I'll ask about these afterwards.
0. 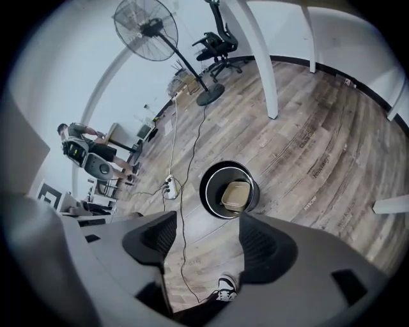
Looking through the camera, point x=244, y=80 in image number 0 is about 905 mm away.
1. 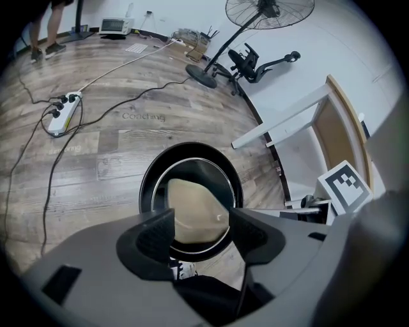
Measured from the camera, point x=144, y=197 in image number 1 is 124 mm away.
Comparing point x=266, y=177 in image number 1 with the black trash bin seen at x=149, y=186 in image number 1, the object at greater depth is point x=266, y=177 in image number 1.
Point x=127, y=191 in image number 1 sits 292 mm from the camera.
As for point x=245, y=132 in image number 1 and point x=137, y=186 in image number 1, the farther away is point x=245, y=132 in image number 1.
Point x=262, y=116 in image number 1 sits 1423 mm from the camera.
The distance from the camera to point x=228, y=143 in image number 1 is 730 mm.
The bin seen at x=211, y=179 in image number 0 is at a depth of 428 mm.
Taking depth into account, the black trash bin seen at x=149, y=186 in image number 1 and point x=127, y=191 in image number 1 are 260 mm apart.
